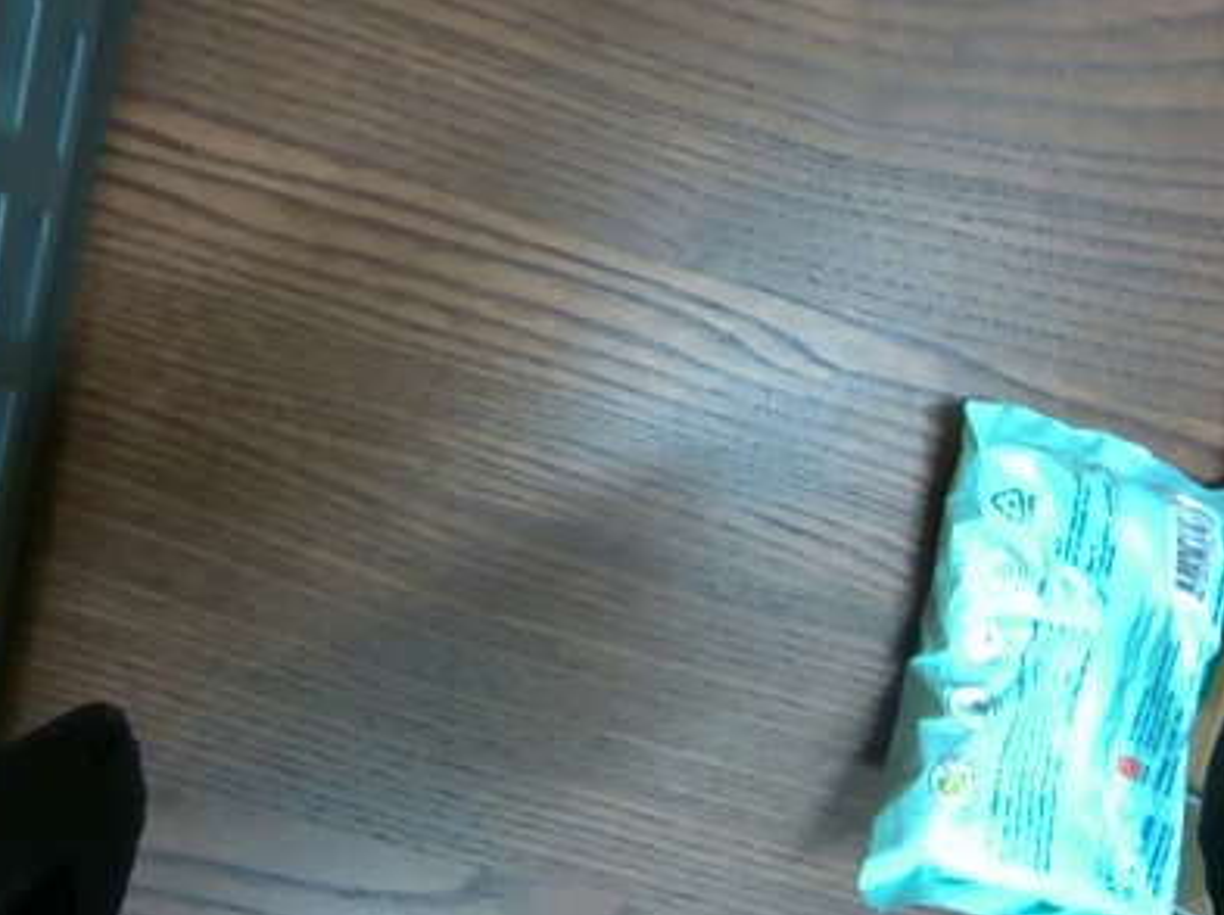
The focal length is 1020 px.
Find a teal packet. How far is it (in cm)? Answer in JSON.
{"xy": [1094, 549], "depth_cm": 25.0}
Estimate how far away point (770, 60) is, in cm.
26.7
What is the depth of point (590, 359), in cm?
26.3
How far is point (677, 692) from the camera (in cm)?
26.6
